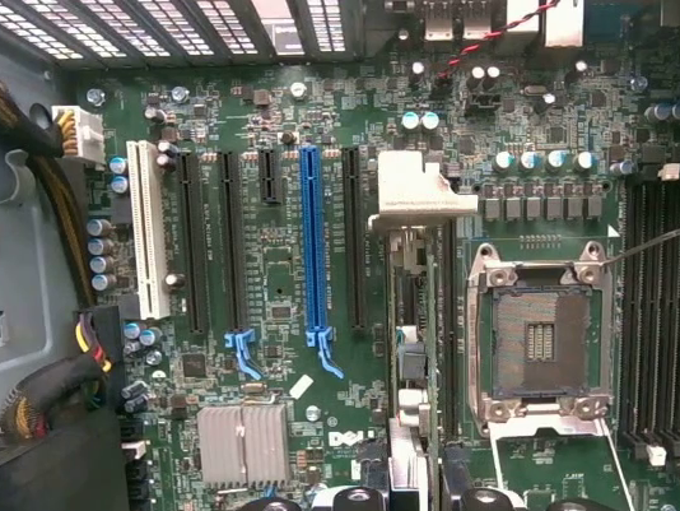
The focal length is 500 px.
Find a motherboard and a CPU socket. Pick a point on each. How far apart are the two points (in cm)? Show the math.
Motherboard: at (270, 319), depth ≈ 26.1 cm
CPU socket: at (538, 338), depth ≈ 26.3 cm
Difference in the image plane ≈ 14.0 cm
Depth difference = 26.3 - 26.1 = 0.2 cm
Total distance = √(difference in the image plane² + depth difference²) = √(14.0² + 0.2²) = 14.0 cm
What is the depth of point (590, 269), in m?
0.252
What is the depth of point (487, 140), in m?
0.252
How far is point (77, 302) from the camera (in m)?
0.253
